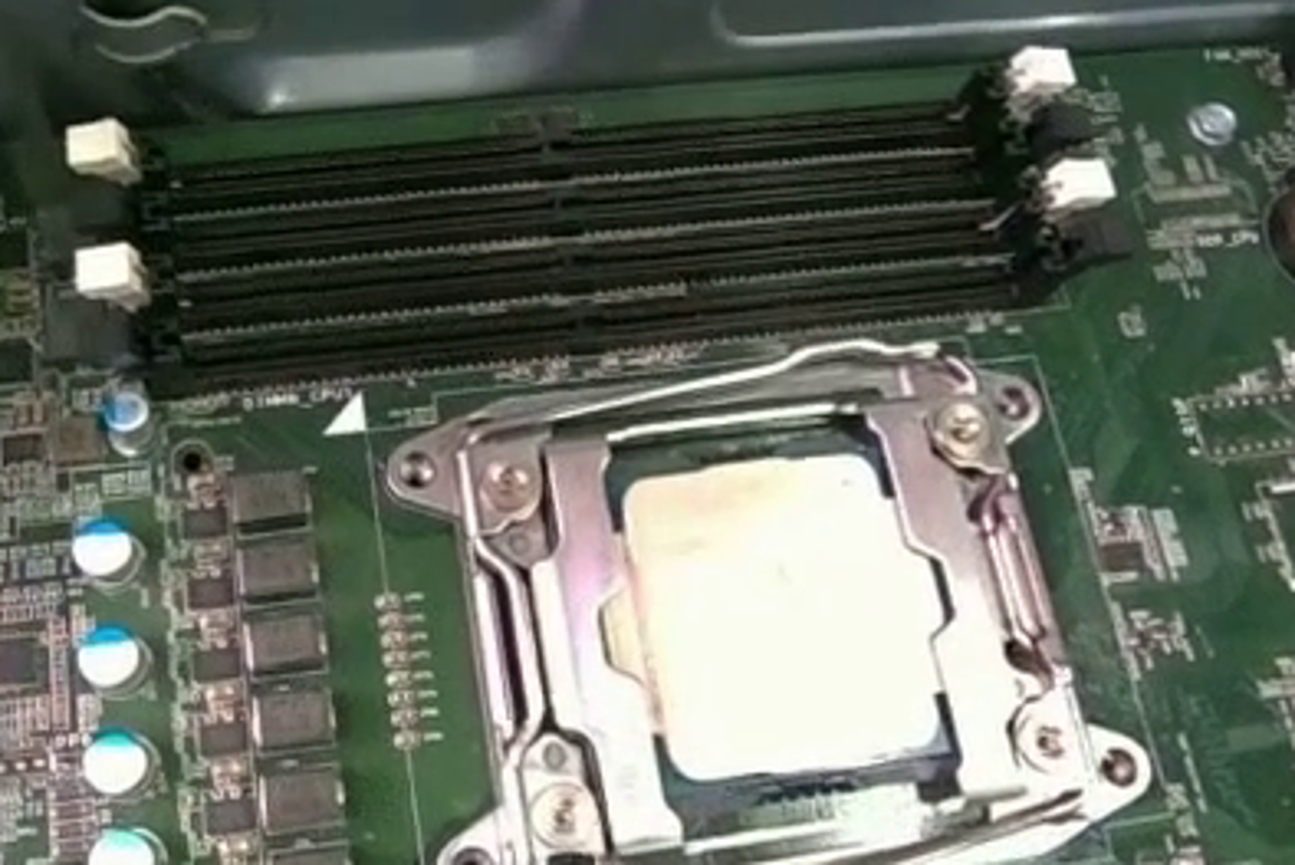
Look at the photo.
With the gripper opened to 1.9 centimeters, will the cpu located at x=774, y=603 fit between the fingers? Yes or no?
No.

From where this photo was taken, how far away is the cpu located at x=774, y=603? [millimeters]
Approximately 182 millimeters.

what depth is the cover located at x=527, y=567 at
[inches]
Around 7.3 inches.

